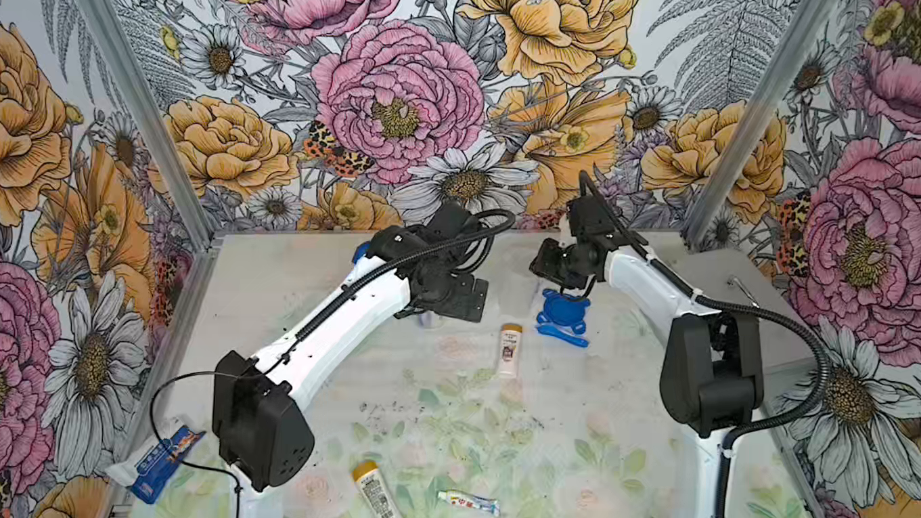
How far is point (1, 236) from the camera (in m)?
0.681
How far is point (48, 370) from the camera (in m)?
0.764
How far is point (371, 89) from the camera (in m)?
0.992
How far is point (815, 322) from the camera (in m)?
0.892
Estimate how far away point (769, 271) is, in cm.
100.7
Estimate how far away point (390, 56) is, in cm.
94.3
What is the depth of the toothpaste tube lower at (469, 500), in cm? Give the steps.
True size: about 10.4 cm
Endpoints: (437, 492), (501, 508)
Apparent size = sqrt((501 - 437)^2 + (508 - 492)^2) = 66 px
Focal length: about 510 px
Depth = focal length * true size / apparent size = 510 * 10.4 / 66 = 80.4 cm
